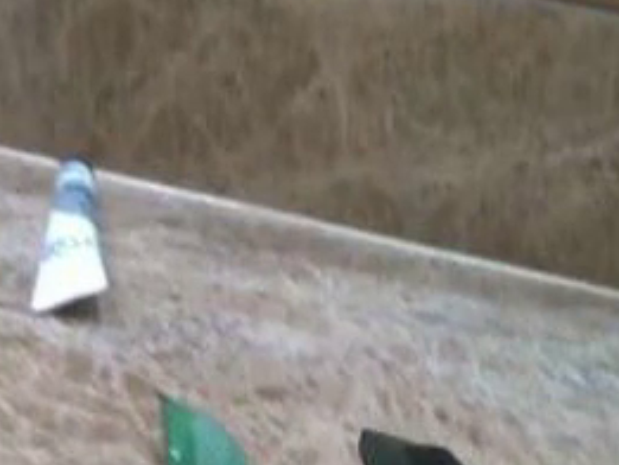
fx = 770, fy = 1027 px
| more remote of point <262, 269> and point <522, 79> | Point <522, 79>. |
| depth of point <126, 252> | 15 in. |
| distance point <126, 252> to point <288, 60> | 5 in. |
| point <15, 274> compared to point <67, 3>, nearer | Point <15, 274>. |
| point <67, 3> ↔ point <522, 79> distance | 11 in. |
